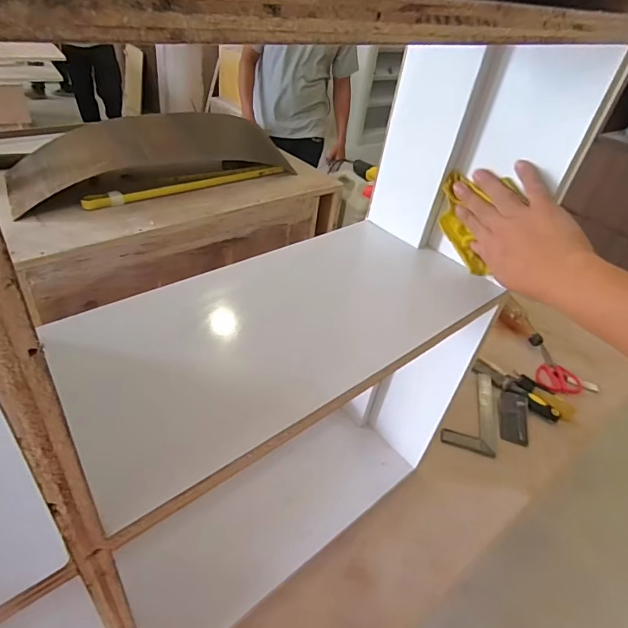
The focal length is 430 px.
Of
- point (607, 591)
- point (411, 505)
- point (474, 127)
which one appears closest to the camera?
point (474, 127)

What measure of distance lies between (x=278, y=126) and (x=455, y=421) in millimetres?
1606

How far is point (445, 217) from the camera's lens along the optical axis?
530 millimetres

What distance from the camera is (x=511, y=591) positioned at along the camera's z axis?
130.5cm

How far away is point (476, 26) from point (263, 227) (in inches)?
32.12

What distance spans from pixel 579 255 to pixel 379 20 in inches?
12.24

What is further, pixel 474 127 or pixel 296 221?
pixel 296 221

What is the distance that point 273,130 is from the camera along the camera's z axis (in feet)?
6.467

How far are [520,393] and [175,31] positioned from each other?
96.6 cm

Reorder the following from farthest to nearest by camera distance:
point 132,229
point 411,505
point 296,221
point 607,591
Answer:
point 607,591 → point 296,221 → point 132,229 → point 411,505

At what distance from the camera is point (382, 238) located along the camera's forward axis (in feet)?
1.973

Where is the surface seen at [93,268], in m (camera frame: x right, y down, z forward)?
(-0.419, -0.089, 0.782)

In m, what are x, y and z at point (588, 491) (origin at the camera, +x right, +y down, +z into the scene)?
(0.799, 0.513, 1.325)

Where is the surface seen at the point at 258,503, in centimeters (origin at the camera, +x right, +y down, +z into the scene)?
(-8.5, 28.0, 64.7)

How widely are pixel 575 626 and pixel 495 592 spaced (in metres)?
0.207

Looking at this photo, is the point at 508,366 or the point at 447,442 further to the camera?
the point at 508,366

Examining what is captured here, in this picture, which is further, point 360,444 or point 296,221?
point 296,221

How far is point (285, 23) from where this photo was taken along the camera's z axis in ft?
0.480

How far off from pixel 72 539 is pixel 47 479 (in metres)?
0.063

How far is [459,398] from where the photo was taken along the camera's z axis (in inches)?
36.02

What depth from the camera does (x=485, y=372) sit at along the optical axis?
0.994 meters

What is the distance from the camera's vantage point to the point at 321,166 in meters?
2.085

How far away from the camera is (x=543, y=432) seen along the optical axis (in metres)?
0.883
